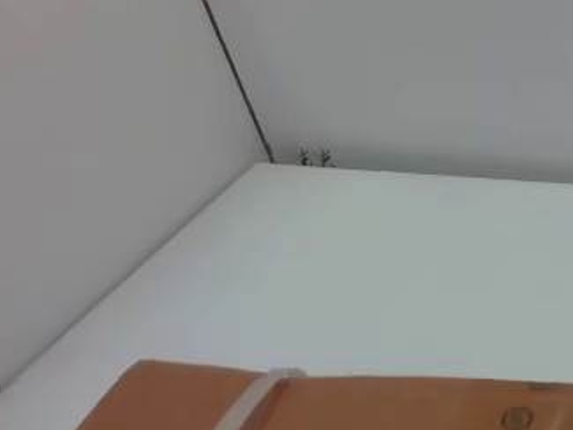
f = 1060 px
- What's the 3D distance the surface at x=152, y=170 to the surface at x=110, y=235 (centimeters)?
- about 6.9 cm
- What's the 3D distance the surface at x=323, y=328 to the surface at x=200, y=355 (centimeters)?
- about 9.7 cm
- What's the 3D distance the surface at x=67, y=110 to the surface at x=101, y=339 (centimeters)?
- about 18.6 cm
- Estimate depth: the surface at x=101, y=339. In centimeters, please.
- about 84.6 cm
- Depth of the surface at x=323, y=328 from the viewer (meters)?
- about 0.728 m
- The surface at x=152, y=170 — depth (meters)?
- about 0.930 m
